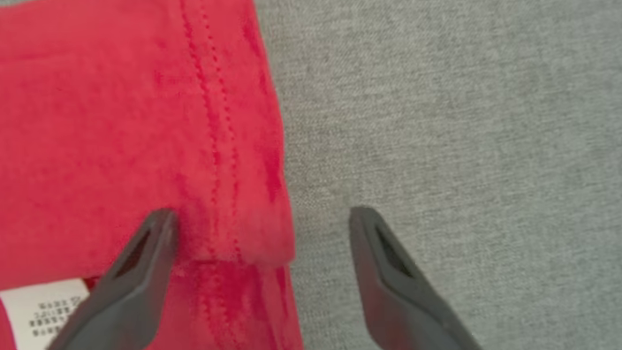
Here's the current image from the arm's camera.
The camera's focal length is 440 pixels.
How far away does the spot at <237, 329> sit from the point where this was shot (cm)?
11.5
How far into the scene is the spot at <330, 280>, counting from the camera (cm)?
13.0
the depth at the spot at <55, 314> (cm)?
10.7
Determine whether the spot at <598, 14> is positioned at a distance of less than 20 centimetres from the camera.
yes
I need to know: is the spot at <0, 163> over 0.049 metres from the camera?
yes
